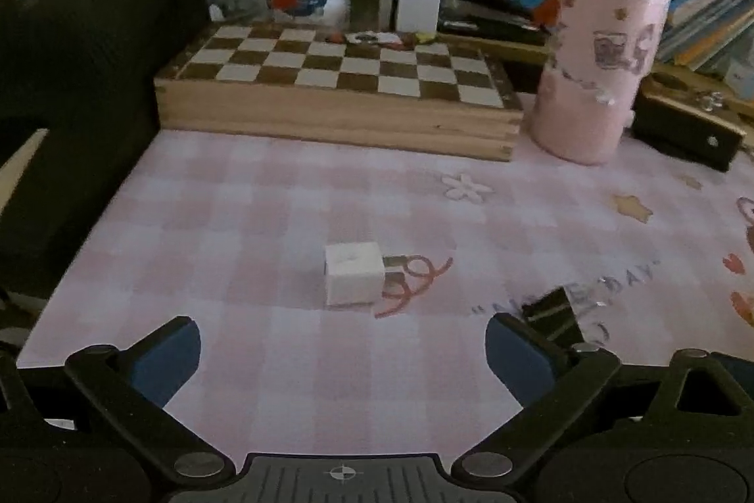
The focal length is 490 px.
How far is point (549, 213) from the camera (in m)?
0.33
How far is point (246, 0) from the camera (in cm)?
58.8
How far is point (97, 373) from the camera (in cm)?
8.2
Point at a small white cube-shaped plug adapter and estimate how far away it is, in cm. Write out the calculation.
Location: (353, 282)
Opposite edges: (354, 242), (355, 305)
Size in the image = sqrt((355 - 354)^2 + (305 - 242)^2) = 63 px
Actual size ≈ 3.3 cm
Distance = focal length * actual size / size in the image = 490 * 3.3 / 63 = 25.7 cm
